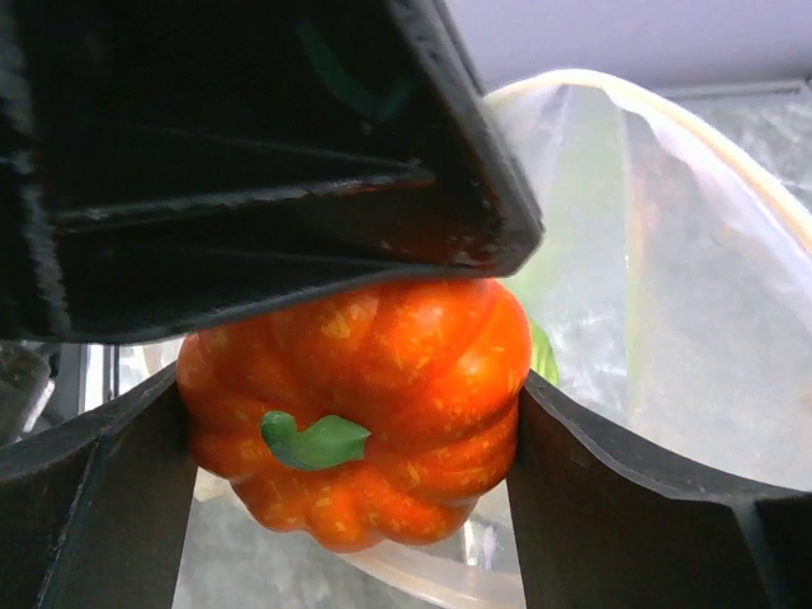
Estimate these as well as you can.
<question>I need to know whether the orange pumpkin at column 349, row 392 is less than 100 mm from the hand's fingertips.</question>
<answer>Yes</answer>
